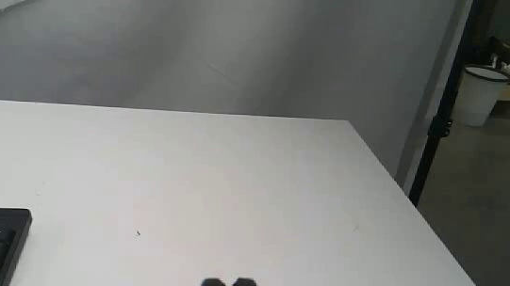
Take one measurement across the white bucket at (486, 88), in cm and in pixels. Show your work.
True span ≈ 32.2 cm
Opposite edges: (472, 126), (488, 67)
Apparent span = √((488 − 472)² + (126 − 67)²) = 61 px
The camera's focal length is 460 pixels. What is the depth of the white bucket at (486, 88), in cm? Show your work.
Depth = focal length × true span ÷ apparent span = 460 × 32.2 ÷ 61 = 242.8 cm
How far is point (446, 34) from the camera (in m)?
0.814
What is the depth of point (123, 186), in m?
0.470
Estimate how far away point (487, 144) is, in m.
2.563
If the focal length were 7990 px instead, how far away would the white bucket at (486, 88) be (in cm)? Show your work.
Depth = focal length × true span ÷ apparent span = 7990 × 32.2 ÷ 61 = 4217.7 cm
